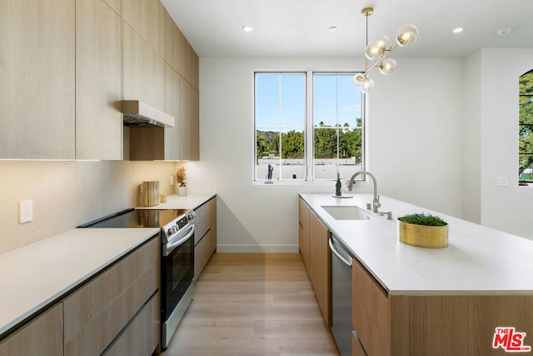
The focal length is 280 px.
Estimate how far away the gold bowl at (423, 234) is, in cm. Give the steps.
Edge pixels: (399, 233), (448, 237)
Physical size ≈ 24.7 cm
Size in pixels = √((448 - 399)² + (237 - 233)²) = 49 px
Depth = focal length × physical size / size in pixels = 280 × 24.7 / 49 = 141.1 cm
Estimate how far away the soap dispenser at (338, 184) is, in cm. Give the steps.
Edge pixels: (338, 172), (337, 197)
Physical size ≈ 31.7 cm
Size in pixels = √((338 - 337)² + (197 - 172)²) = 25 px
Depth = focal length × physical size / size in pixels = 280 × 31.7 / 25 = 355.0 cm
